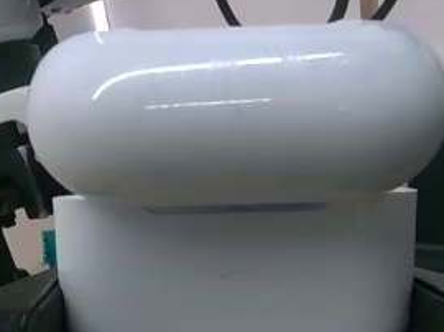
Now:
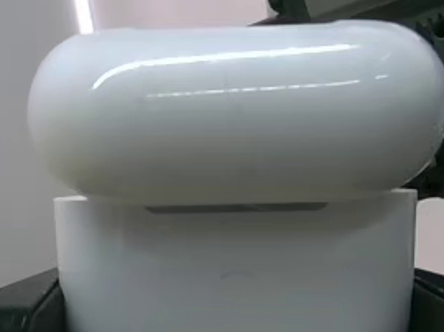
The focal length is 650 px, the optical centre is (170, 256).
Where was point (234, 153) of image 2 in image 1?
moved
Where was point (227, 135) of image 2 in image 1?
moved
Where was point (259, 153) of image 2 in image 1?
moved
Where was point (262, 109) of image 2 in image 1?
moved
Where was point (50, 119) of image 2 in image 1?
moved
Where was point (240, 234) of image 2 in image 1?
moved
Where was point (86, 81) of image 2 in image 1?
moved
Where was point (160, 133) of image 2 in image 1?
moved
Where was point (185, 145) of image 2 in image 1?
moved
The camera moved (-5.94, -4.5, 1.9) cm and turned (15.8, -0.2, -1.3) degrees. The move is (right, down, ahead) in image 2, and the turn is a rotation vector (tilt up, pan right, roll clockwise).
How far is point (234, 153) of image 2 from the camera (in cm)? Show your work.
In image 1: it moved, so can't triangulate
Depth by eye ≈ 7.2 cm
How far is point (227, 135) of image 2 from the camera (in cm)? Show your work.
In image 1: it moved, so can't triangulate
Depth by eye ≈ 7.1 cm
